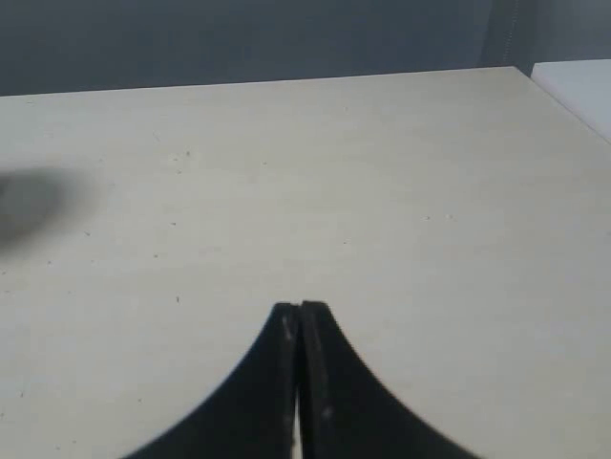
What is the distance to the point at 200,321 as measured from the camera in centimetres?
32.2

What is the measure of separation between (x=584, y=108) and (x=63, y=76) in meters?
0.80

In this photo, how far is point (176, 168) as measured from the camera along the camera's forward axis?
475mm

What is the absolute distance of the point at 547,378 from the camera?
0.934 feet

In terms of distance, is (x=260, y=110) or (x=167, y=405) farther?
(x=260, y=110)

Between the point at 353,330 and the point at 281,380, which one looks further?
the point at 353,330

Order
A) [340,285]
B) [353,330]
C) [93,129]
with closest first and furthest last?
[353,330]
[340,285]
[93,129]

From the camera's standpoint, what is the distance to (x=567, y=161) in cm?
46.9

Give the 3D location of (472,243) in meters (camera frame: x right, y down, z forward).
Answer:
(0.135, 0.027, 0.379)

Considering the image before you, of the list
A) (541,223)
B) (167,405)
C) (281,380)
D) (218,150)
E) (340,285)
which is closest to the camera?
(281,380)

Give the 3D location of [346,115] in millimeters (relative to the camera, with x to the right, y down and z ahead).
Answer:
(50, -113, 558)

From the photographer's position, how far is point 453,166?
467mm

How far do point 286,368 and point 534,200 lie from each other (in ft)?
1.31

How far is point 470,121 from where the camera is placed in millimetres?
537

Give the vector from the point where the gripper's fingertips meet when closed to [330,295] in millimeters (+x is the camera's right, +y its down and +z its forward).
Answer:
(20, 30, 217)

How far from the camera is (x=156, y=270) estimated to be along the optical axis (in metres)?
0.36

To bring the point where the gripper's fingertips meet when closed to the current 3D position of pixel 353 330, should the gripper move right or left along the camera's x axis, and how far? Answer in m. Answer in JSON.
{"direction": "right", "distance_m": 0.034}

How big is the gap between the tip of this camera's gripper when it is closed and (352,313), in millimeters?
212

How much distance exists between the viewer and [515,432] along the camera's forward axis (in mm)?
259

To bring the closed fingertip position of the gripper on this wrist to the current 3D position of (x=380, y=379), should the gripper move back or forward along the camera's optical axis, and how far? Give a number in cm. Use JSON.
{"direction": "forward", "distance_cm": 16.5}

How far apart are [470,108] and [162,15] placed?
53.8 cm

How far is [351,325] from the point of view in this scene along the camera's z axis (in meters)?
0.32

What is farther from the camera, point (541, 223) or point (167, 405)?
point (541, 223)

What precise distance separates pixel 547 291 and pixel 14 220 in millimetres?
435

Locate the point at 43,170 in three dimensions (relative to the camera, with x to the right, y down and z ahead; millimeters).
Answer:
(-262, -40, 477)

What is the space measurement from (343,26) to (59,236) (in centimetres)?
64.9

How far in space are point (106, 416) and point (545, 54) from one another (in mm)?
1000
